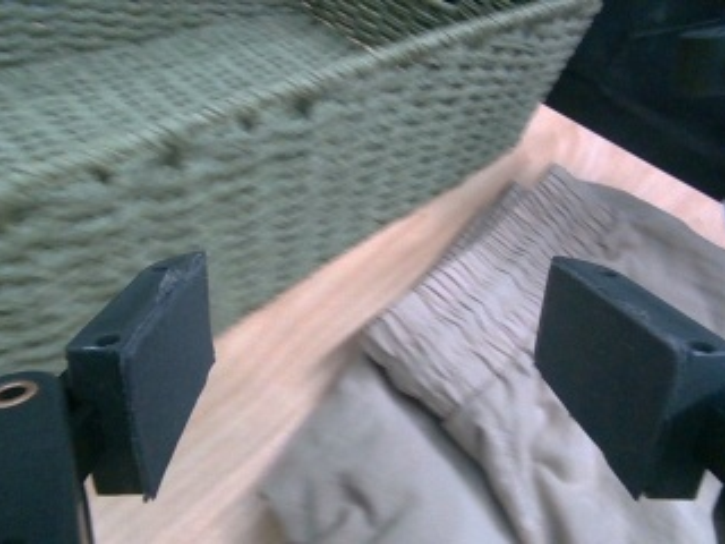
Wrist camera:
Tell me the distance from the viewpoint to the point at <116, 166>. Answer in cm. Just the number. 12.3
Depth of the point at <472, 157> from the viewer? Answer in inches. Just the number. 13.2
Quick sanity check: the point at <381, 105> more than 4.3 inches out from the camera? Yes
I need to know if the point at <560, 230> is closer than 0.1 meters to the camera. No
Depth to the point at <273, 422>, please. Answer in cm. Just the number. 20.4
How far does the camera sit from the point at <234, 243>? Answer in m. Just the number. 0.186
